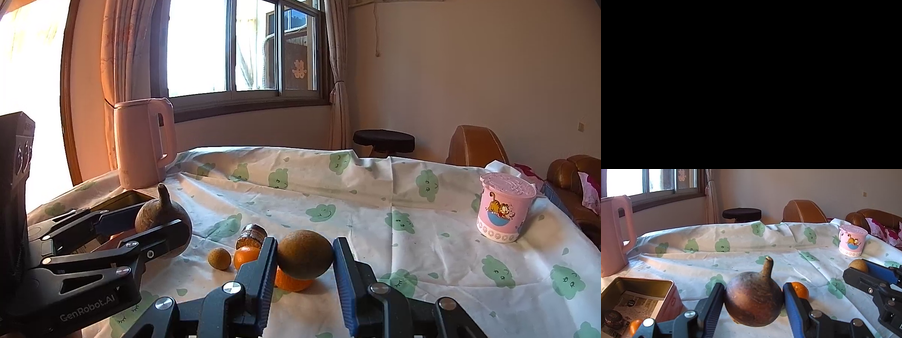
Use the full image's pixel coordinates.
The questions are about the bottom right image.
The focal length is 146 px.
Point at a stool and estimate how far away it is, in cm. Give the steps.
Location: (742, 213)
Edge pixels: (722, 215), (761, 215)
Apparent size = 761 − 722 = 39 px
True size ≈ 58.4 cm
Distance = focal length × true size ÷ apparent size = 146 × 58.4 ÷ 39 = 218.6 cm
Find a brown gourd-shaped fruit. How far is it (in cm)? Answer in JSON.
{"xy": [754, 304], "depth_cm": 9.6}
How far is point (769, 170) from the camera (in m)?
2.223
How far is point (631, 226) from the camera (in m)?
0.299
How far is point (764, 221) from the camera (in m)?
2.595
